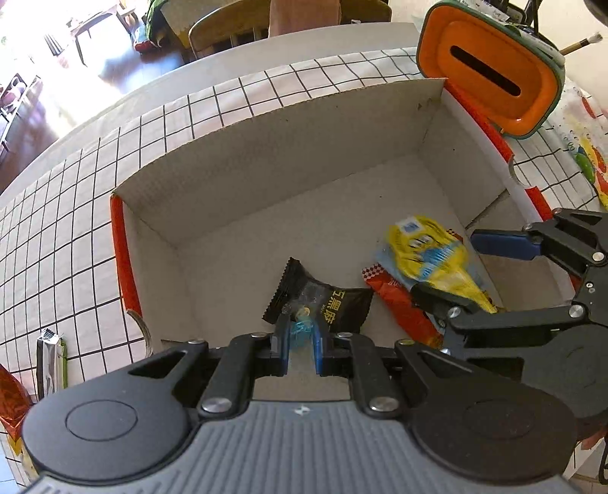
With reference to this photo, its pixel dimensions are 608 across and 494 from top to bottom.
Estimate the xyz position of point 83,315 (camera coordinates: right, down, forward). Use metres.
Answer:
(-0.231, 0.066, 0.232)

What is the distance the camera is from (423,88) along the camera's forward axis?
18.5 centimetres

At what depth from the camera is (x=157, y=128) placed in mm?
309

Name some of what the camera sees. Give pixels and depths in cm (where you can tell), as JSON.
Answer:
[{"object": "black snack packet", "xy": [323, 304], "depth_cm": 19.3}, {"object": "silver packet", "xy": [49, 361]}, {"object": "red-brown bag", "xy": [10, 399]}, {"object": "red packet", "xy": [399, 308], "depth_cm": 20.3}, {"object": "small blue wrapped candy", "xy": [300, 334]}]

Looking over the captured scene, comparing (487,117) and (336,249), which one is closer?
(336,249)

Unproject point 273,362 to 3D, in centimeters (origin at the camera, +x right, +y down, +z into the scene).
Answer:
(-1.0, 3.9, 9.5)

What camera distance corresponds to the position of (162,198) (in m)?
0.19

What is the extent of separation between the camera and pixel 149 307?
0.15 meters

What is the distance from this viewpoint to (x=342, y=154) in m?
0.23

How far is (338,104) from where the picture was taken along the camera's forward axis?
0.18 metres

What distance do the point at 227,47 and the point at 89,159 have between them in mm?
382

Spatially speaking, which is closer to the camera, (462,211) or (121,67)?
(462,211)

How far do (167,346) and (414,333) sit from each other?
6.75 inches

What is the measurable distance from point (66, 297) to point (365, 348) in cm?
32.5

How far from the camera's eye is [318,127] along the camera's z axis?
19.3 cm

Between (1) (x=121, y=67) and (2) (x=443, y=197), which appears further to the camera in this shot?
(1) (x=121, y=67)

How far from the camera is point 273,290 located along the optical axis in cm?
23.2

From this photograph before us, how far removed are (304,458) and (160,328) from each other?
136 millimetres
